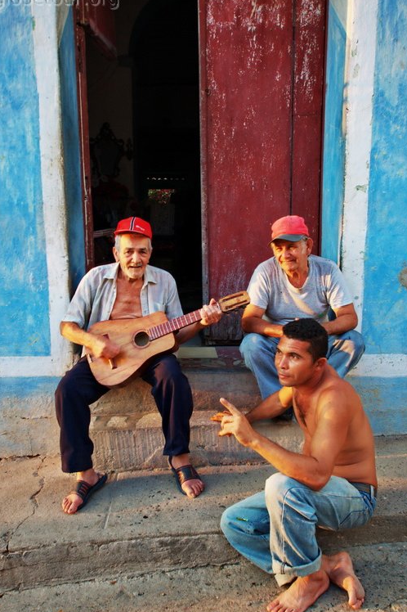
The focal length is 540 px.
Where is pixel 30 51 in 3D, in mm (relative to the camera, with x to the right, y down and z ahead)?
(-1061, -1557, 3294)

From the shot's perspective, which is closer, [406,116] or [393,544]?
[393,544]

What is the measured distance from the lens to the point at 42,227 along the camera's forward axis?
3.44 m

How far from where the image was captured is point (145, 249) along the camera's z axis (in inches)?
129

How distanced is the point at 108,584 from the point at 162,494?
56 cm

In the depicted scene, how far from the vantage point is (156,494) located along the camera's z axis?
2.96m

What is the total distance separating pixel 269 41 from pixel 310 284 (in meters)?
1.76

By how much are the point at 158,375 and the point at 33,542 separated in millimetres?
1032

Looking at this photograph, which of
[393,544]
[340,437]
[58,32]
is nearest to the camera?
[340,437]

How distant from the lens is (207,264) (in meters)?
4.04

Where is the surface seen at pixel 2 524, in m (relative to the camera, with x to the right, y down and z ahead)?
(-1.02, 1.11, 2.72)

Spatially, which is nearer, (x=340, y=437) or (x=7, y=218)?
(x=340, y=437)

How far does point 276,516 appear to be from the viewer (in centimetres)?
219

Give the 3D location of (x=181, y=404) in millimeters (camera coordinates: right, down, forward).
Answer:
(-120, 547, 2984)

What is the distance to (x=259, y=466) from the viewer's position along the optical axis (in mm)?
3244

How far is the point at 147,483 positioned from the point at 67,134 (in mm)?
2223

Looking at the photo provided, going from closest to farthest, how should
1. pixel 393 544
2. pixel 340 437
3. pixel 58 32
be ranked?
pixel 340 437 → pixel 393 544 → pixel 58 32

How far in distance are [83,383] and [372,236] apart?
206 centimetres

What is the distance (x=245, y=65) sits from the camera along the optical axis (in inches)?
149

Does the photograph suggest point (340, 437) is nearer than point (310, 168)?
Yes

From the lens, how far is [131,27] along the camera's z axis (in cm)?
698

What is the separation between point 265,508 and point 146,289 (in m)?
1.51

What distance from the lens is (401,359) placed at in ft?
11.9
